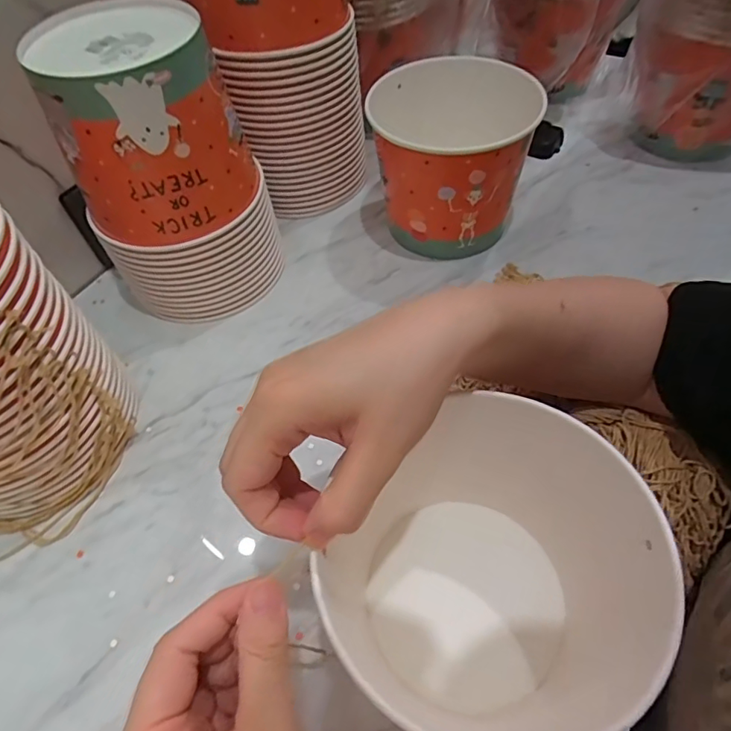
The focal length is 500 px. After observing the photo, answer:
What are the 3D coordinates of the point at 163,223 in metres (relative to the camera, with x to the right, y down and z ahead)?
(-0.166, -0.117, 0.420)

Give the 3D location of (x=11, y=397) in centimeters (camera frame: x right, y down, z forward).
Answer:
(-22.4, 2.1, 32.2)

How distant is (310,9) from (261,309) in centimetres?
27.0

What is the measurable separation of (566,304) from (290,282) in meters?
0.32

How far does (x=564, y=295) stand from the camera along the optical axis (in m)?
0.30

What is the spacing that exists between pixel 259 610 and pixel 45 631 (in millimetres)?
240

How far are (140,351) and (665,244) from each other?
1.784 feet

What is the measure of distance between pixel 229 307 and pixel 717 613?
452mm

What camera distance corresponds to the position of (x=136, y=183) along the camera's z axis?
1.293 feet

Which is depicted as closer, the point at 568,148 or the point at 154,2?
the point at 154,2

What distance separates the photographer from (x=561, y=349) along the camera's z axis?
0.30 metres

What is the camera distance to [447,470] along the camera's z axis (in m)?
0.38

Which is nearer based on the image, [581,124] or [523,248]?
[523,248]

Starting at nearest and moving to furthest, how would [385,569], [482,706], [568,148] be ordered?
1. [482,706]
2. [385,569]
3. [568,148]

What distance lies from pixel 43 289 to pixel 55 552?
19.7 cm

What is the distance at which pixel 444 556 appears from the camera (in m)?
0.35

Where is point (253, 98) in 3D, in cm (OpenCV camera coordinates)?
(-10.5, -25.2, 48.4)

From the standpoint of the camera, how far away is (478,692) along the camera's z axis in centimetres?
30.4

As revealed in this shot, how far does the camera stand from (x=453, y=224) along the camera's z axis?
0.49 m

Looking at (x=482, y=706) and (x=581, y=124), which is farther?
(x=581, y=124)

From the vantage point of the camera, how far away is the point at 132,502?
40.1 cm

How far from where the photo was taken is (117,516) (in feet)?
1.29

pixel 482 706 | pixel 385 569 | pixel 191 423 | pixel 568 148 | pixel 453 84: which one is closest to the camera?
pixel 482 706
